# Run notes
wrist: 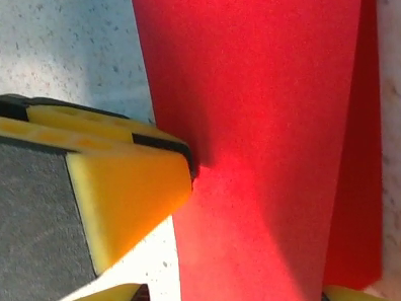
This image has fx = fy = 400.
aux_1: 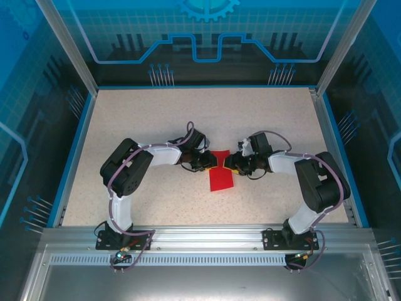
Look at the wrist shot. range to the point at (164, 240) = 18 cm
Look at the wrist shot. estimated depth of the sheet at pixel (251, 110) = 11 cm
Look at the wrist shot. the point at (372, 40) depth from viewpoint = 8 cm
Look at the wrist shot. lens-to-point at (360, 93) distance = 9 cm
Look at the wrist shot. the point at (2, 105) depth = 14 cm
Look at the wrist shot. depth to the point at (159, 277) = 19 cm
